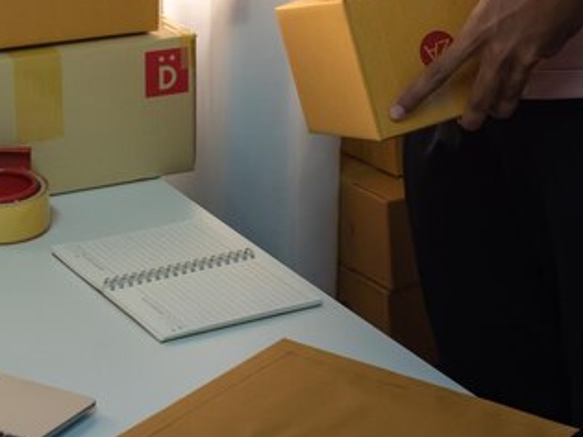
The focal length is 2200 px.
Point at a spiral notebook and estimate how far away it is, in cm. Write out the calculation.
Pixel: (187, 276)
Endpoints: (54, 254), (319, 297)
Apparent size = sqrt((319 - 54)^2 + (297 - 254)^2) = 268 px
True size: about 26.5 cm
Distance = focal length * true size / apparent size = 2200 * 26.5 / 268 = 217.5 cm
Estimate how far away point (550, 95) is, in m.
2.155
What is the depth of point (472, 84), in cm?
211.5
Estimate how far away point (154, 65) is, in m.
2.444
